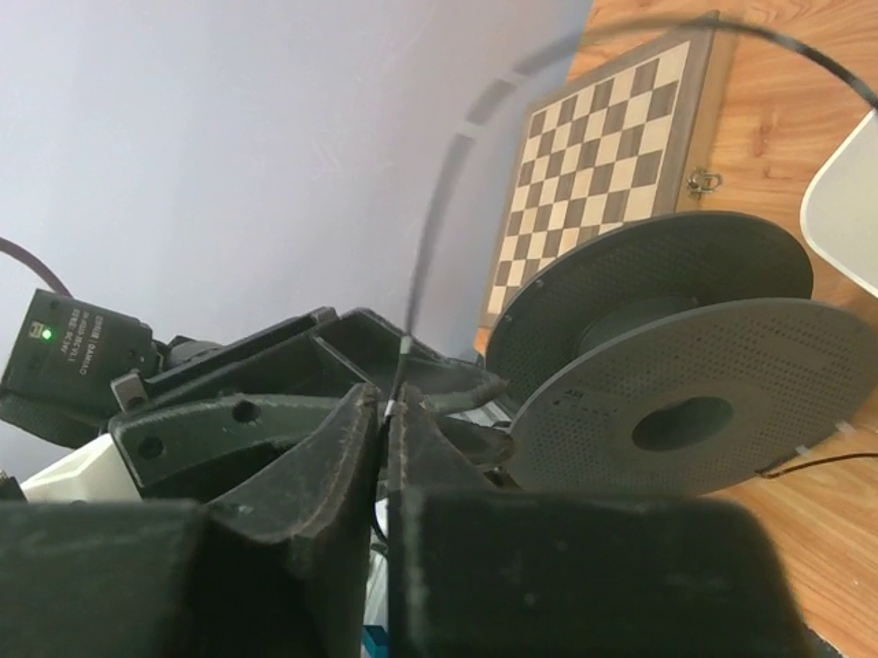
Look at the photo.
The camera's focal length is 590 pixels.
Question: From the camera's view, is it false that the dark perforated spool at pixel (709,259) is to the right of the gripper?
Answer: no

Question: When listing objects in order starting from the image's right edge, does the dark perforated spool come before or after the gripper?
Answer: before

